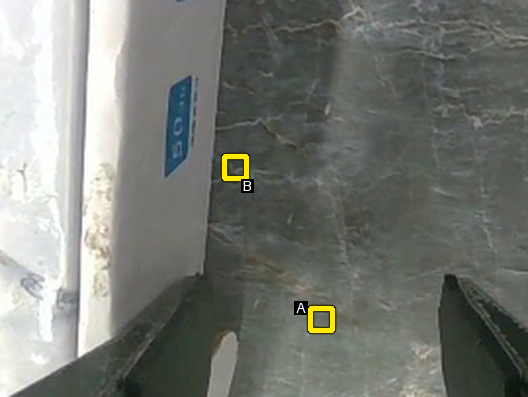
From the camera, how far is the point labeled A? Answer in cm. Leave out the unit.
17.6
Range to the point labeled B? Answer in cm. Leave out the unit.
17.0
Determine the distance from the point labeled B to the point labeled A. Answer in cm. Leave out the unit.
4.0
